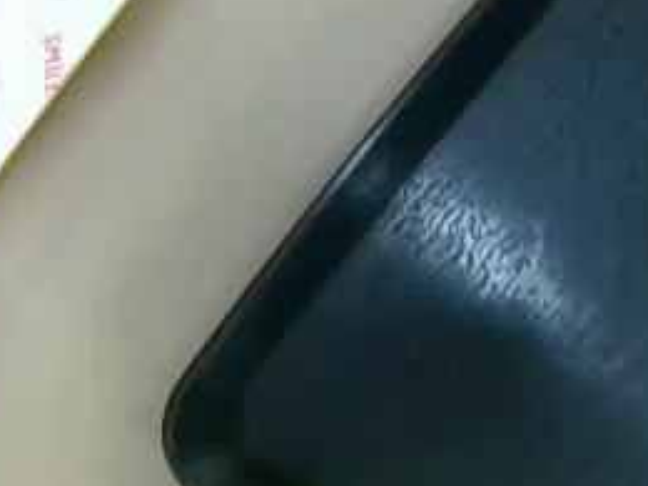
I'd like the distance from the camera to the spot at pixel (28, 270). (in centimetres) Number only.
30.2
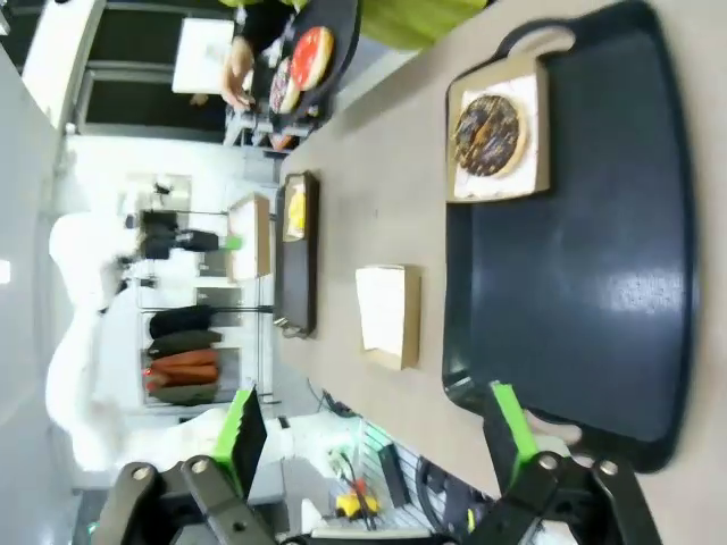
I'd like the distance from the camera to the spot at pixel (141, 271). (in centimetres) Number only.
371.2
